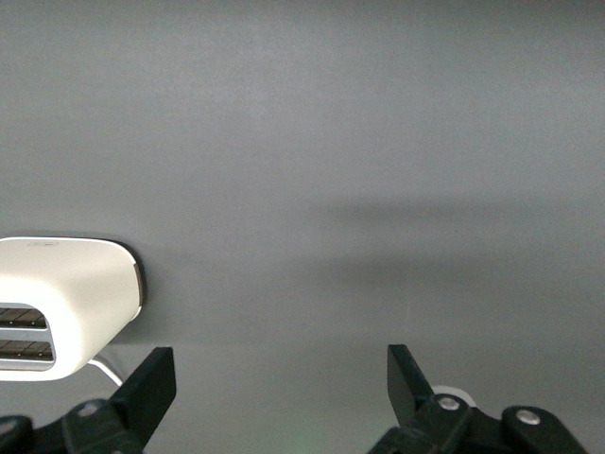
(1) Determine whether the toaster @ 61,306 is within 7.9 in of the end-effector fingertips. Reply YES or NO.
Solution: NO
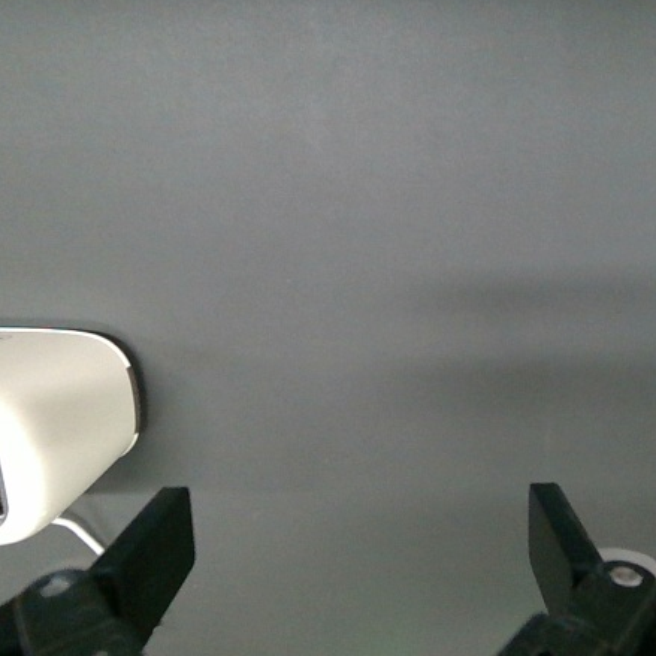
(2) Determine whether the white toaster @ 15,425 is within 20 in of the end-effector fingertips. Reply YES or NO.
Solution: YES
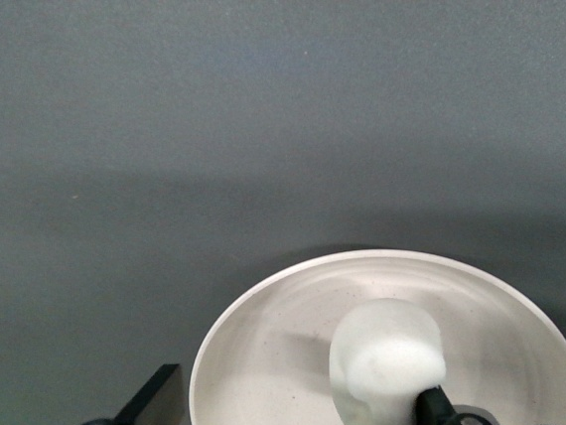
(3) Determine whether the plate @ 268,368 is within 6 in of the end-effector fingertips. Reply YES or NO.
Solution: YES
